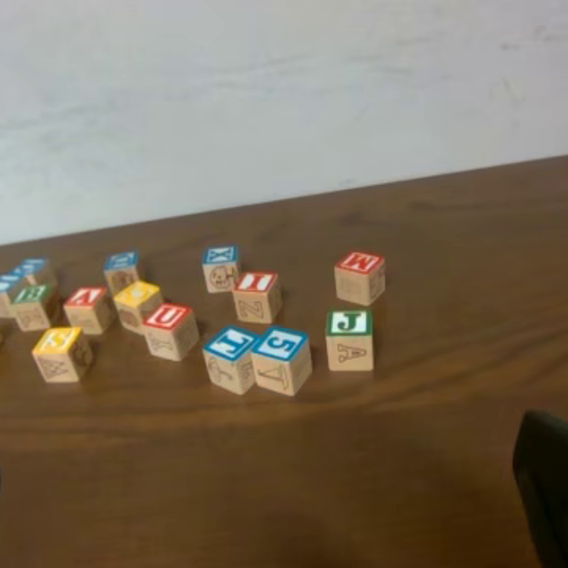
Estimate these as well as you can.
Q1. Reading the photo left to right like a line of English text, do you come to the yellow-faced cube seen at (63, 355) before or after the photo's centre?
A1. before

Q2. With the gripper at the image centre, which of its sides is less likely to bump the yellow-faced cube seen at (63, 355), right or left?
A2. right

